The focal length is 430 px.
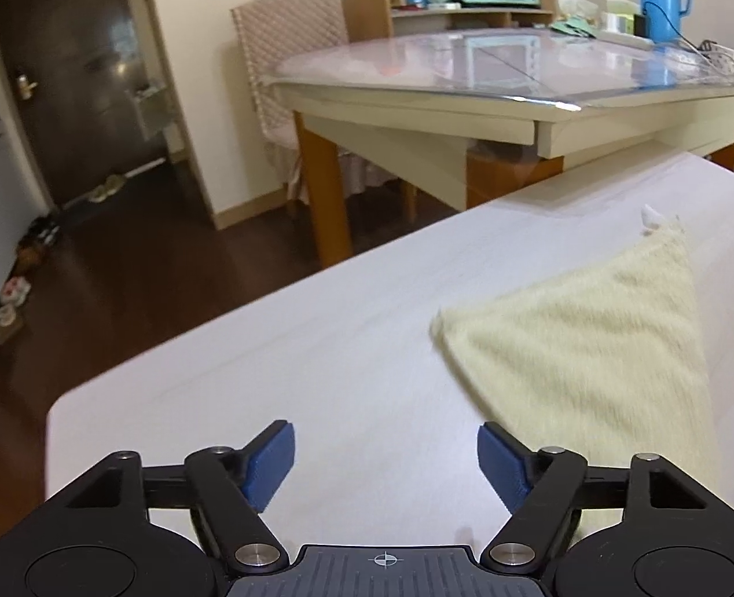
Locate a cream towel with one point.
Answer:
(587, 360)

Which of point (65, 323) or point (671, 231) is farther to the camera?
point (65, 323)

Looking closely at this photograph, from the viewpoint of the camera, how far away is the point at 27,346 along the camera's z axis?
144.3 cm

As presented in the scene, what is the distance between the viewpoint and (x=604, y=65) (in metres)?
0.57

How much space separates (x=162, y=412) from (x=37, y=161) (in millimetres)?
3313

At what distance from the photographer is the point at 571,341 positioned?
0.25 m

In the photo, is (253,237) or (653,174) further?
(253,237)

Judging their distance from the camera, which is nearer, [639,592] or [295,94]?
[639,592]

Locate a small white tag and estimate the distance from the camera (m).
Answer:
[652,220], 0.347 m

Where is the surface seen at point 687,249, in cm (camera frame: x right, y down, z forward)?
(28.0, -4.8, 30.4)

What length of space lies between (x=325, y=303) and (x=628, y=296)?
0.737ft

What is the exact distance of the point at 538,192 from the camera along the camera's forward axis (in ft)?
1.35

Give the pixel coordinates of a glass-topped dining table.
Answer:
(528, 91)

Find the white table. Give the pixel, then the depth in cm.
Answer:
(324, 360), 27.2 cm

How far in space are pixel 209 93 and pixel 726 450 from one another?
183.9 cm

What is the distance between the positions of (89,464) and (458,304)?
27.4 centimetres

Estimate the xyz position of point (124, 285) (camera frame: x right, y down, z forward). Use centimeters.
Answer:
(-104.5, -6.8, 166.2)

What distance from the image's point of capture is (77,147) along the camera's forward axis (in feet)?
8.18

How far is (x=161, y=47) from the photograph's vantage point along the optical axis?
1.42m

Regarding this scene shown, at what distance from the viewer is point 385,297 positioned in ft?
1.02

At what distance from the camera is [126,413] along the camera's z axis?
0.844 ft
